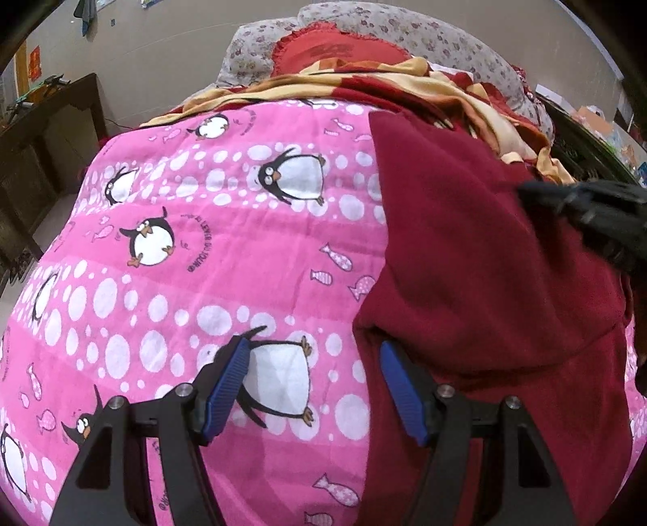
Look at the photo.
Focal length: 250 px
How far does the camera sit from the point at (x=385, y=341)? Tell me briefly. 11.4 cm.
Depth reading at the point at (x=343, y=198)? Answer in a sentence. The depth is 17.5 cm.
Where along the depth axis is the point at (x=150, y=442), counting from the camera? Tell me briefly. 8.4 cm, roughly.
Looking at this photo, what's the depth of the point at (x=197, y=130)? Answer in a sentence. I'd estimate 19.3 cm.
Please report the distance between the lens and the point at (x=501, y=304). Tell me briefly. About 10.0 cm.
Which is the more faraway one, the point at (x=107, y=251) or the point at (x=287, y=70)? Tell me briefly. Farther: the point at (x=287, y=70)
